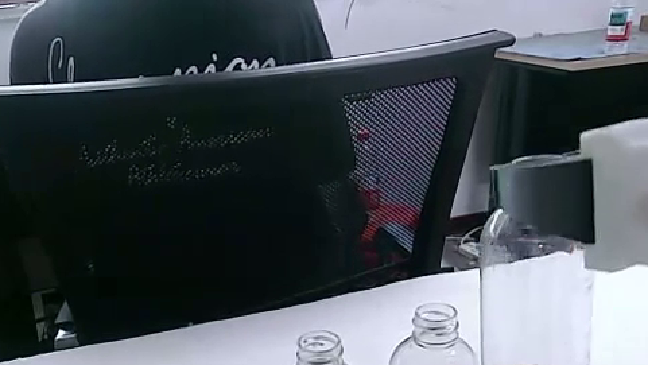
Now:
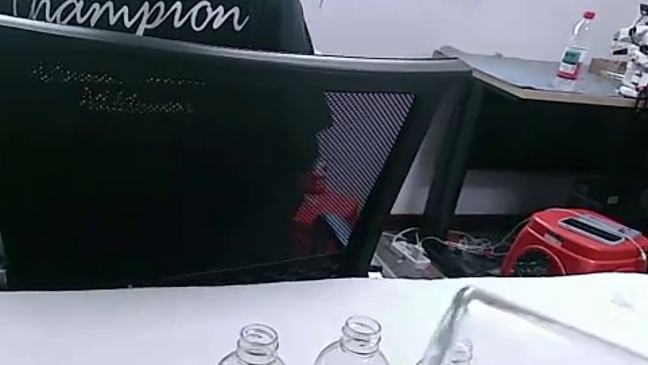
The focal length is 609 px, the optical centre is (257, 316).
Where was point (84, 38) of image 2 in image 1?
[110, 91]
